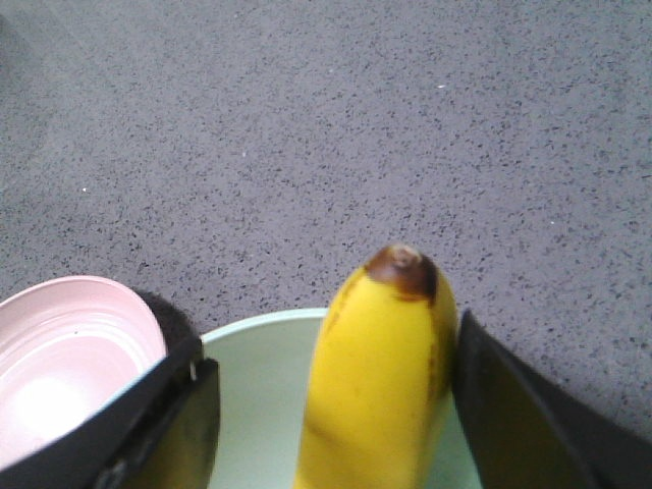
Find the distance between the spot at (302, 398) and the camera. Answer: 0.201 m
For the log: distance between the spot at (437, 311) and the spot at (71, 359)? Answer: 0.278 m
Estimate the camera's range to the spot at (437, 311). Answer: 0.110 m
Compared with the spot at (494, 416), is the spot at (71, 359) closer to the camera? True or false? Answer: false
